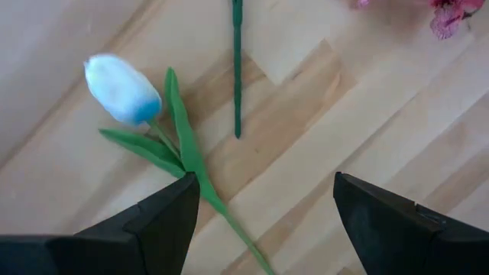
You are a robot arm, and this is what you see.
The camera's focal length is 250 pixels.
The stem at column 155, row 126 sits 17 cm from the camera.
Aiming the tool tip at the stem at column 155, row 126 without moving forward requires 7 cm to the left and 1 cm up.
